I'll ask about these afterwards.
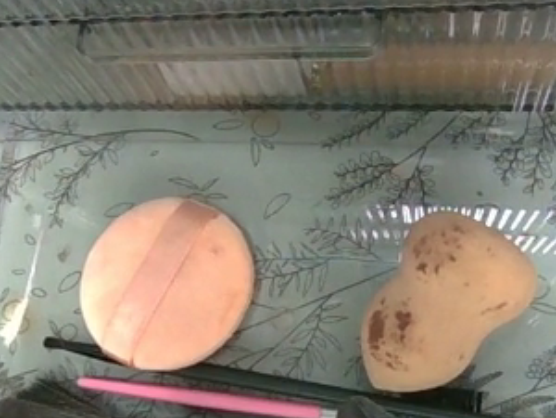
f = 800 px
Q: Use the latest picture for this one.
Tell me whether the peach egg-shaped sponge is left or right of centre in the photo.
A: left
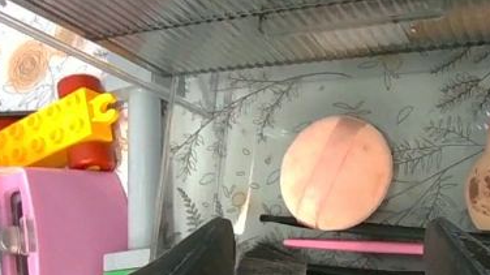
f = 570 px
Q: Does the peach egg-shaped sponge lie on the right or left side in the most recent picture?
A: right
